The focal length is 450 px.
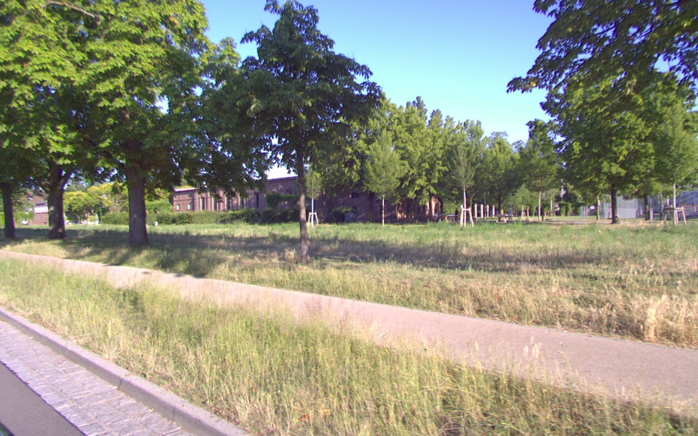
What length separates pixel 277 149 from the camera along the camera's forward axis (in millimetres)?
12330

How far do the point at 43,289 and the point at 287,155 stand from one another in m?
6.27

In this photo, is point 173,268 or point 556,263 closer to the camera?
point 556,263

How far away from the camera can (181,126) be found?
1429 cm

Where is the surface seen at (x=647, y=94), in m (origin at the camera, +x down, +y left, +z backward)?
(-7.01, -17.50, -25.96)

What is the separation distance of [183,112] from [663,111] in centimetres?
2488

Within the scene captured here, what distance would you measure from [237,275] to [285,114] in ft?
11.4

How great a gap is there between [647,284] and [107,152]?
59.7ft

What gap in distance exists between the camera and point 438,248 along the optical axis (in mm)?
12111

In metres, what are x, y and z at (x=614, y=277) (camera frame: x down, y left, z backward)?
(0.81, -3.73, -6.29)

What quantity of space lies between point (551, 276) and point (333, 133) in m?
6.40

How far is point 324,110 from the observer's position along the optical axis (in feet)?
31.3

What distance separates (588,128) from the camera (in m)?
26.8

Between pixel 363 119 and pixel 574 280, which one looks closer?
pixel 574 280

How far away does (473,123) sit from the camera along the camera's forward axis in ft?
149

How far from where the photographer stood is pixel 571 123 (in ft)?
91.3

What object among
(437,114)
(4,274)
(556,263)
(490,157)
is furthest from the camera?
(490,157)

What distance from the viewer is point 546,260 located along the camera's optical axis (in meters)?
9.00

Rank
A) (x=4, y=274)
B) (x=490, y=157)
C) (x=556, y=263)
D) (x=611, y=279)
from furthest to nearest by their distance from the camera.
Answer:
(x=490, y=157)
(x=4, y=274)
(x=556, y=263)
(x=611, y=279)

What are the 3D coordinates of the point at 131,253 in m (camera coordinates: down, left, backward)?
(1.05, 6.63, -13.95)

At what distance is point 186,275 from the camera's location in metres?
9.45

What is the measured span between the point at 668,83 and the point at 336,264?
7.48m

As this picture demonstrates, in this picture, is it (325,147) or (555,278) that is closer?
(555,278)
